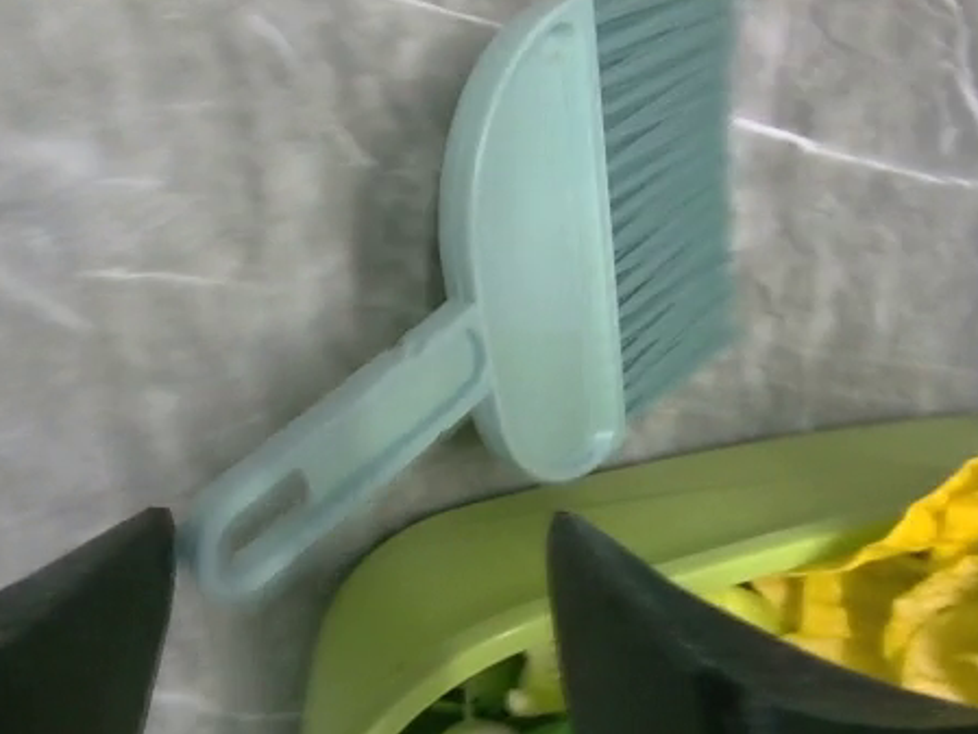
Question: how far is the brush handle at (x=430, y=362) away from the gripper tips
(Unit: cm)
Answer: Approx. 6.7 centimeters.

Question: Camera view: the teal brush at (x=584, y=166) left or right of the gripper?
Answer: Right.

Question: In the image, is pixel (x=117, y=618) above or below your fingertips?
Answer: Below.

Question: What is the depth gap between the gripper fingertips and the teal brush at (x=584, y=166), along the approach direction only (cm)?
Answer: Approx. 11.1 centimeters.

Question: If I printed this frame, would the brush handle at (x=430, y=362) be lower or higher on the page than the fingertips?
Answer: Higher.

